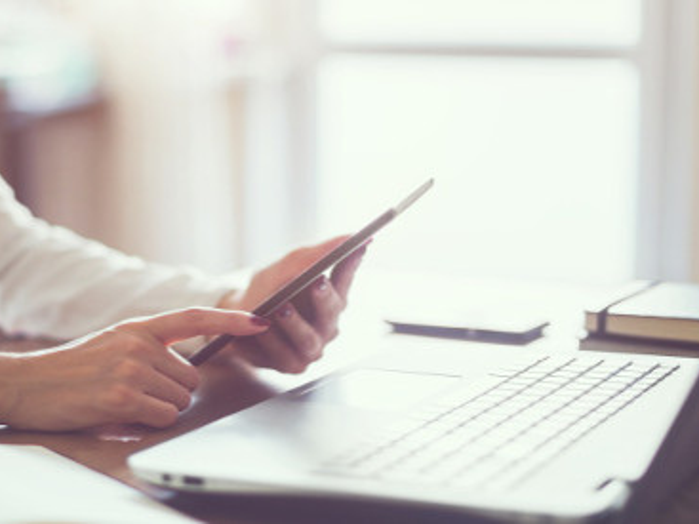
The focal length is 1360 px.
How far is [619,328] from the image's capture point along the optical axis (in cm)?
116

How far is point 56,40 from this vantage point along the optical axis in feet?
9.91

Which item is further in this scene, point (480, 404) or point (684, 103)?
point (684, 103)

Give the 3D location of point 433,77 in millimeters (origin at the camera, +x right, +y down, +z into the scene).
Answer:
(199, -440, 3253)

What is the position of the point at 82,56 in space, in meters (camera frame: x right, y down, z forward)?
(-0.60, -0.46, 3.03)

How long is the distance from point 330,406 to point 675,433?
28 cm

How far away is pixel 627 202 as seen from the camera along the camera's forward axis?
3.03 m

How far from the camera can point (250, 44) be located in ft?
10.4

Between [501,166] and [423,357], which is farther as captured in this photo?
[501,166]

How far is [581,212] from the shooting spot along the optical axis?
10.4 ft

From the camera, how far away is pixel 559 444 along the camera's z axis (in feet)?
2.46

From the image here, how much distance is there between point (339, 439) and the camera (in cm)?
78

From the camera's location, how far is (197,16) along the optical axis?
3.04 meters

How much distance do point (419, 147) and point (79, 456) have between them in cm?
255

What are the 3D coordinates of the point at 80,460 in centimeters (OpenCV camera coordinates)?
(-17, 12, 83)

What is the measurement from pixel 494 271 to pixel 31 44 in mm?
1198

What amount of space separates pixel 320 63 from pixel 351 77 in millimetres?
98

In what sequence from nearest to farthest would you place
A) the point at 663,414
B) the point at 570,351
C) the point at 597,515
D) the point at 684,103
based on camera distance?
1. the point at 597,515
2. the point at 663,414
3. the point at 570,351
4. the point at 684,103

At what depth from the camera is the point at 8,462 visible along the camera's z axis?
746 mm

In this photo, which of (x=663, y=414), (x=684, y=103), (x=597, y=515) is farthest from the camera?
(x=684, y=103)

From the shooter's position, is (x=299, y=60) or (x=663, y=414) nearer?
(x=663, y=414)

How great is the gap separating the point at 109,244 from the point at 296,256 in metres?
2.07

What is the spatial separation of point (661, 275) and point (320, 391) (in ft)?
6.99
